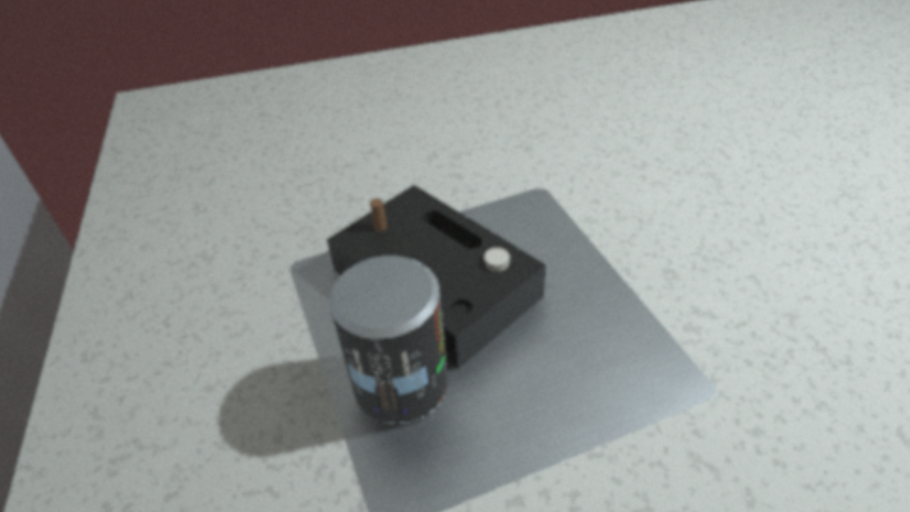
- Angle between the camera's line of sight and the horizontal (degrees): 44
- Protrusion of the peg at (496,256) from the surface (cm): 0.7
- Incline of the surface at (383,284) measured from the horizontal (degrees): 0
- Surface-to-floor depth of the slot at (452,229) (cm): 1.4
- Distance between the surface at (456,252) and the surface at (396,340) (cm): 15.9
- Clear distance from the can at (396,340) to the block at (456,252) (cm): 0.5
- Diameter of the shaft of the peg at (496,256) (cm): 2.0
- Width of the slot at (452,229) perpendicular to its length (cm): 1.8
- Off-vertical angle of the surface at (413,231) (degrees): 89
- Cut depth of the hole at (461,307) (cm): 0.6
